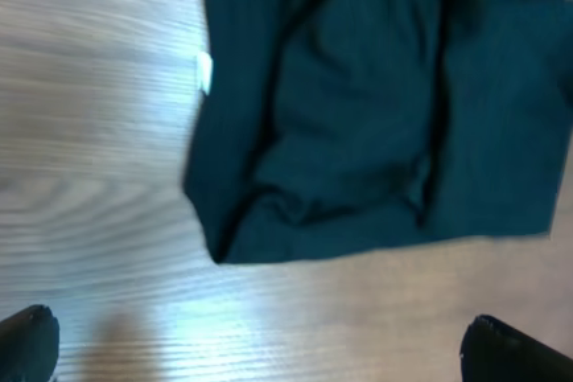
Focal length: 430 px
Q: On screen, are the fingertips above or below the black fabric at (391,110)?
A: below
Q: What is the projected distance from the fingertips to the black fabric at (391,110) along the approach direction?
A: 25.2 centimeters
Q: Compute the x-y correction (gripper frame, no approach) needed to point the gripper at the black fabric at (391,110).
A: right: 10.0 centimeters, down: 2.8 centimeters
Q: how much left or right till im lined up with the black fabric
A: right: 10.0 centimeters
